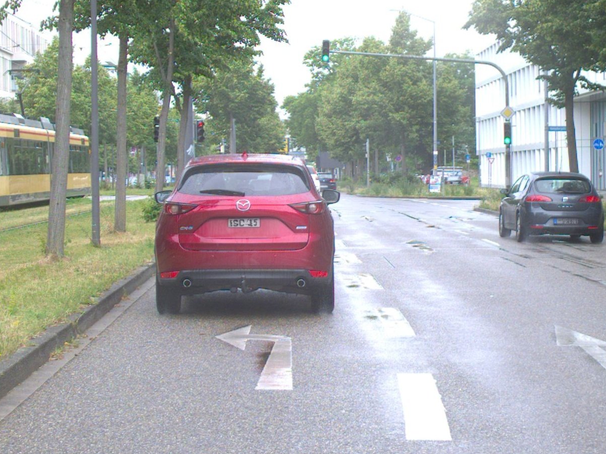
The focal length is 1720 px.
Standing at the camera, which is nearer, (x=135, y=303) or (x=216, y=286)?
(x=216, y=286)

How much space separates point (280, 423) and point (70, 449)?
5.31 feet

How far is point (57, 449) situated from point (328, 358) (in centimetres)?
466

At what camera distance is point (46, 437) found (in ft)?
32.5

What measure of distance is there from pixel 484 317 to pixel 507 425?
24.0 feet

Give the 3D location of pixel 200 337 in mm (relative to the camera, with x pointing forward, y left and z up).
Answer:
(15470, 919, -988)

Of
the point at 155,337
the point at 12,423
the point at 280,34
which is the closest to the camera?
the point at 12,423

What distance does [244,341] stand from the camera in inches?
591

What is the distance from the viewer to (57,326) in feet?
47.9

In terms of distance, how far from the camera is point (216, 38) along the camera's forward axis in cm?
5211

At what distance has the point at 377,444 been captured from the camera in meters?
9.64

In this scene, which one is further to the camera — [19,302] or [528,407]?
[19,302]

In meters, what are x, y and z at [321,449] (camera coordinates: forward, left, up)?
(9.56, -0.10, -1.23)

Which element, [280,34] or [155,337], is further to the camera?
[280,34]

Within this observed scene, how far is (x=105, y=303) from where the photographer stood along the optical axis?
1716 cm

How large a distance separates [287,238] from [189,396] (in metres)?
5.14

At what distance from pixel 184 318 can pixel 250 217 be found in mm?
1322

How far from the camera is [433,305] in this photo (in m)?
19.0

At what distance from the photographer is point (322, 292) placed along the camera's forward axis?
56.1 feet

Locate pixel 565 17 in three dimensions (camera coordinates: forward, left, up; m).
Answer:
(51.87, -7.93, 6.31)

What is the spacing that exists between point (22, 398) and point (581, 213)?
936 inches

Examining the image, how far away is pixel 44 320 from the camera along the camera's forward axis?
1487 cm

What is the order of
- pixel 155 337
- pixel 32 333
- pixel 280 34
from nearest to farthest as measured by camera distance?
pixel 32 333 < pixel 155 337 < pixel 280 34
